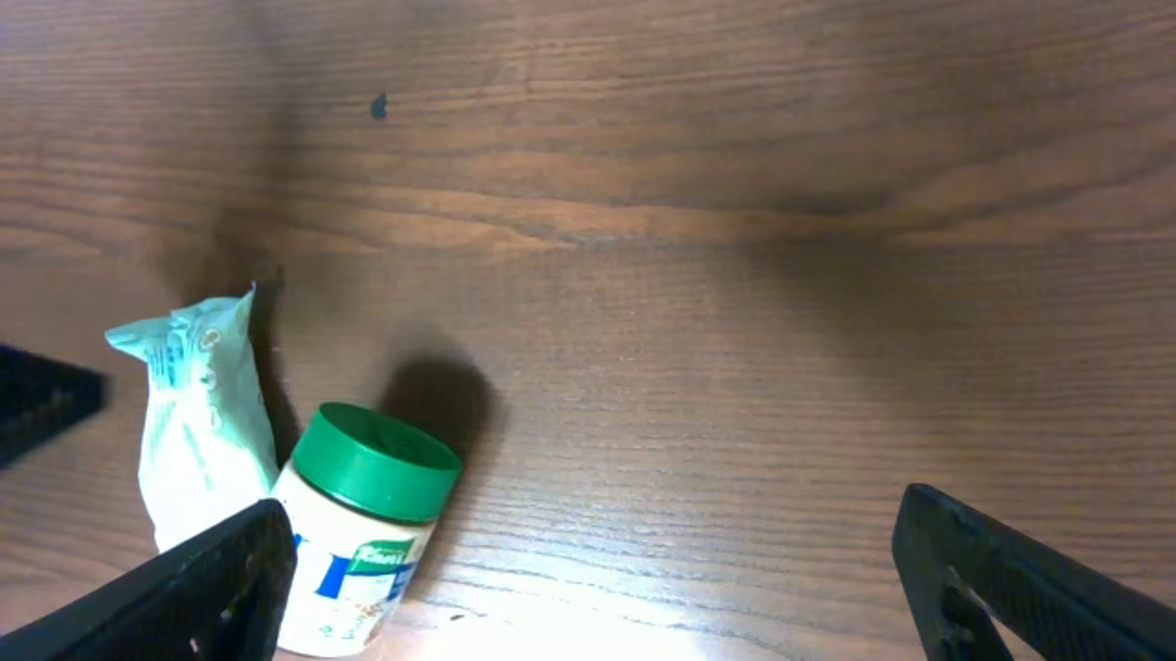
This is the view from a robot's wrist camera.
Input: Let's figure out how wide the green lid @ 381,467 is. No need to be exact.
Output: 6 cm
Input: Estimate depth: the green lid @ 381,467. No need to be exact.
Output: 23 cm
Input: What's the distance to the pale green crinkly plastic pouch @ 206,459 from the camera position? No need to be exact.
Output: 28 cm
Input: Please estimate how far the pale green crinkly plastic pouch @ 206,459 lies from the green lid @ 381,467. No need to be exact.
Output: 12 cm
